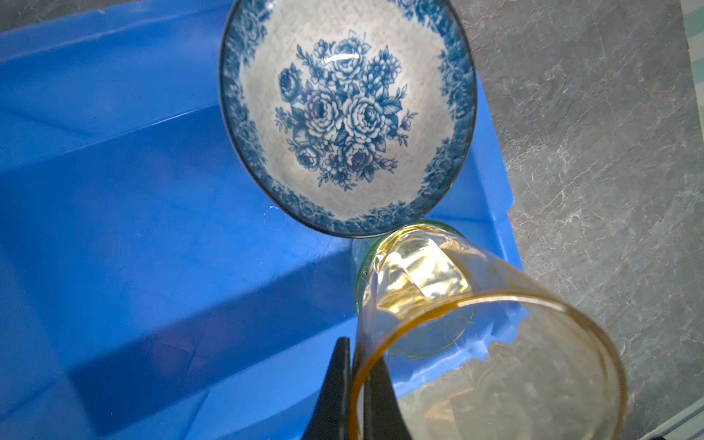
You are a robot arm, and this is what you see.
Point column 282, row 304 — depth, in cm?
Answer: The camera is 22.7 centimetres from point column 282, row 304.
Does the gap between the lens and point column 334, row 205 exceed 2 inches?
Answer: Yes
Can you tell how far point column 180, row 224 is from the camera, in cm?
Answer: It's about 21.0 centimetres away.
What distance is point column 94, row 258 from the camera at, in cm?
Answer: Somewhere near 20.0 centimetres.
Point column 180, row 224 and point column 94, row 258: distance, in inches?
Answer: 2.7 inches
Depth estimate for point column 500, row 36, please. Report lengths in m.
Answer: Point column 500, row 36 sits about 0.263 metres away.
